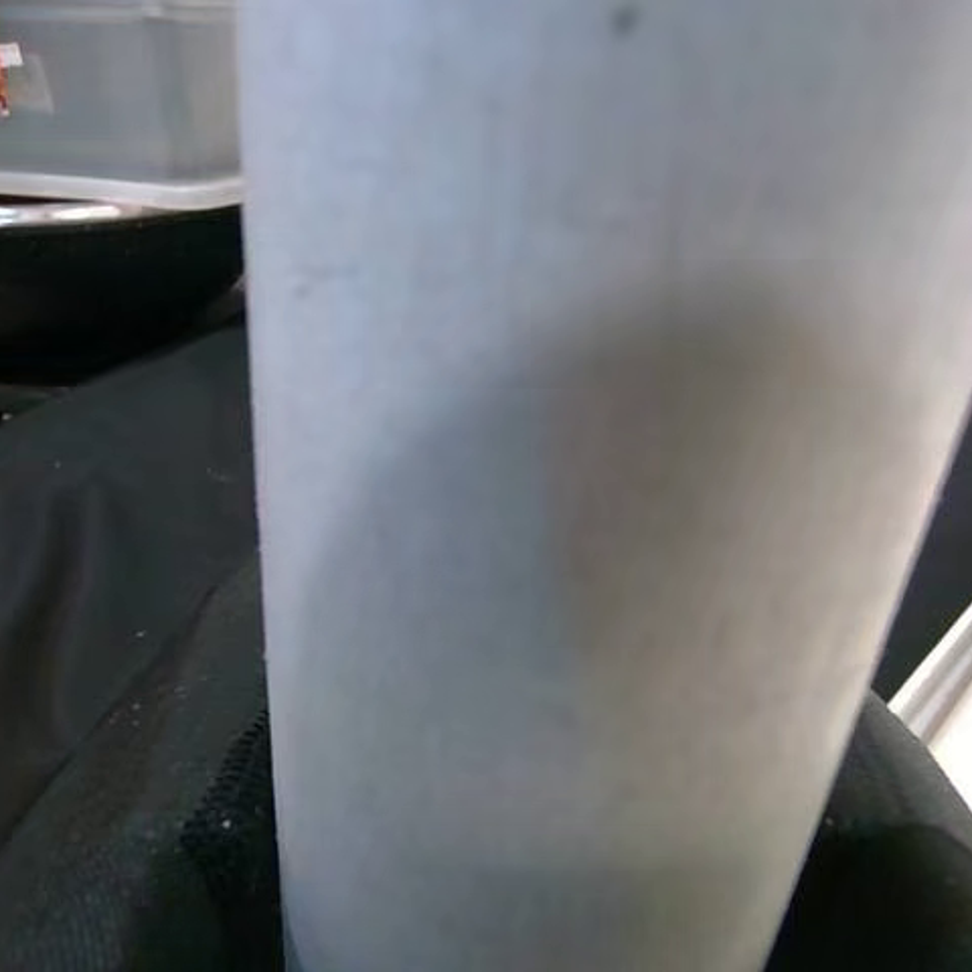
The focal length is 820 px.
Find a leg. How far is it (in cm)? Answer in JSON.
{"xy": [561, 464], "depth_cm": 5.1}
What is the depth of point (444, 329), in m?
0.049
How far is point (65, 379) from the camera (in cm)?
41.9
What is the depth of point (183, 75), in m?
0.461
